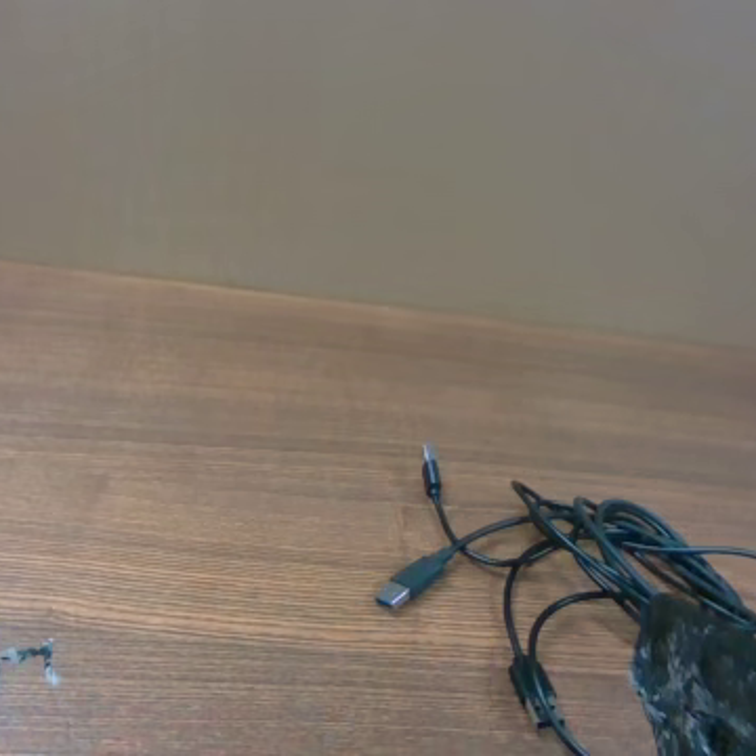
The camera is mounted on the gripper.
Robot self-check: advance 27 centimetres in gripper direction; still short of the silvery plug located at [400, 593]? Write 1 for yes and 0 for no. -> 0
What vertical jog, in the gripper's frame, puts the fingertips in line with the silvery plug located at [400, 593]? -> down 15.9 centimetres
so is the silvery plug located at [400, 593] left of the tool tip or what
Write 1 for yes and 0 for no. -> 0
